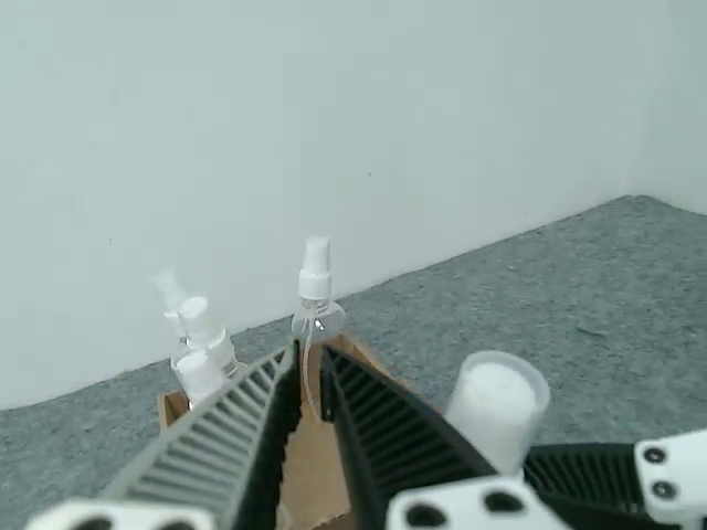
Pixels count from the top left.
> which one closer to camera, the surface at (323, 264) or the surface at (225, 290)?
the surface at (323, 264)
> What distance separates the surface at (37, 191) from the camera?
41.1 centimetres
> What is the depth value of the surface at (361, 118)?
51.9 centimetres
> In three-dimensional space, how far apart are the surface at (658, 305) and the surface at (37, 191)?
57.0 centimetres
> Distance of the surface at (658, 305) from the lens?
48.4 centimetres
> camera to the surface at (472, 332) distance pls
47.9 centimetres
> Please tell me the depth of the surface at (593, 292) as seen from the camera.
52.0 centimetres
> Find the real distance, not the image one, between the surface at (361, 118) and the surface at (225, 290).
22.8 centimetres
